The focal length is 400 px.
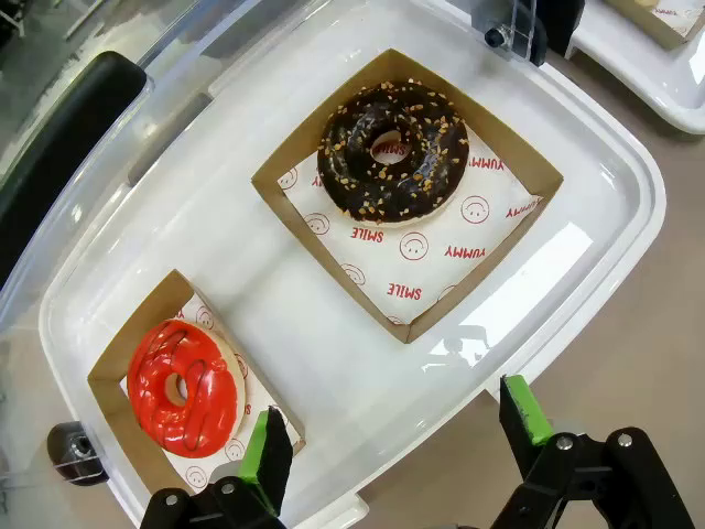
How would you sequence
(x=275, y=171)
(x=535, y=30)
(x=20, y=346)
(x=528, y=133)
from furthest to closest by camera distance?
1. (x=20, y=346)
2. (x=275, y=171)
3. (x=528, y=133)
4. (x=535, y=30)

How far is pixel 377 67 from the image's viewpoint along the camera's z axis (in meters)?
0.238

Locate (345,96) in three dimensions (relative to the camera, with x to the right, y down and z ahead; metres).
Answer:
(-0.004, -0.112, 0.242)

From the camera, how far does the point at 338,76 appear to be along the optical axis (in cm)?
27.5

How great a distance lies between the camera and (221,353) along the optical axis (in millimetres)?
235

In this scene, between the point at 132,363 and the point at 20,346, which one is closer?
the point at 132,363

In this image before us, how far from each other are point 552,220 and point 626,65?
13.3 centimetres

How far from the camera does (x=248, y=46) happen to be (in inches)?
10.72

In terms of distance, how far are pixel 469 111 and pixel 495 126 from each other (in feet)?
0.064

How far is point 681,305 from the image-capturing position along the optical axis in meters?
0.202

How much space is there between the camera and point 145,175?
29.6 cm

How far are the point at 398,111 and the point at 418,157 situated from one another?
0.034 metres

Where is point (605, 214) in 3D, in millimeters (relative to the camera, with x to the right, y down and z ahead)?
(160, -35, 215)

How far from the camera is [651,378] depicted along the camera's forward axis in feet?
0.661

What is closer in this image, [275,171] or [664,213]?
[664,213]

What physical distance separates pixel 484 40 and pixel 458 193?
116 millimetres

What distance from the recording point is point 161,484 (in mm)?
242

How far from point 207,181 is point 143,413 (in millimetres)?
177

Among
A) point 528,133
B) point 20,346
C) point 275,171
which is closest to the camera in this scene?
point 528,133

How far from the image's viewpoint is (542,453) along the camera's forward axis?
0.085m

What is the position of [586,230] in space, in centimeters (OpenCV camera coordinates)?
(14.6, -2.4, 21.7)

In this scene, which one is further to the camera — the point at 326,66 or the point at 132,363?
the point at 326,66
